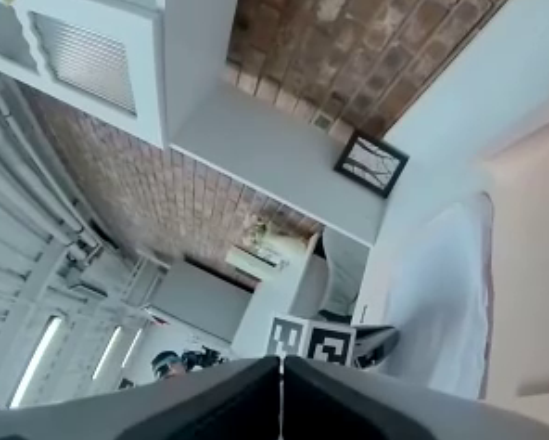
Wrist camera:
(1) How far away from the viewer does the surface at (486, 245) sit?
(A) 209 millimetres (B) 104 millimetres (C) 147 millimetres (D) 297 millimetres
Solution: (D) 297 millimetres
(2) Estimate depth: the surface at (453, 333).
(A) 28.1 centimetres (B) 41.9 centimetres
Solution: (A) 28.1 centimetres
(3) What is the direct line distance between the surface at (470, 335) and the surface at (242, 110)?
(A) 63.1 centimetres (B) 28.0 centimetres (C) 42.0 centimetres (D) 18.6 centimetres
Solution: (A) 63.1 centimetres
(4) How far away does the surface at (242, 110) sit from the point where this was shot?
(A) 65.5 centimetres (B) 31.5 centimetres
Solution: (A) 65.5 centimetres
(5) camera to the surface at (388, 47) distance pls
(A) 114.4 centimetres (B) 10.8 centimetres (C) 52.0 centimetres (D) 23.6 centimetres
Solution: (C) 52.0 centimetres
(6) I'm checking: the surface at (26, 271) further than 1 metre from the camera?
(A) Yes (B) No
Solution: (A) Yes
